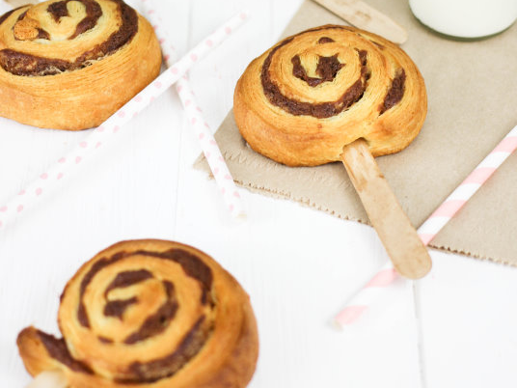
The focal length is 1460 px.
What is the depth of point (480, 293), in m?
0.586
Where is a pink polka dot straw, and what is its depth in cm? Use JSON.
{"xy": [185, 90], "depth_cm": 66.6}
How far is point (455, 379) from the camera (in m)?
0.561
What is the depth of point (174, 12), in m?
0.728
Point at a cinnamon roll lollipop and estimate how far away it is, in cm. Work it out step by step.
Position in the image: (340, 118)
Opposite edges: (284, 41), (430, 266)
Apparent size = √((430 - 284)² + (266 - 41)²) = 268 px
Actual size ≈ 11.5 cm
Depth = focal length × actual size / apparent size = 1460 × 11.5 / 268 = 62.6 cm
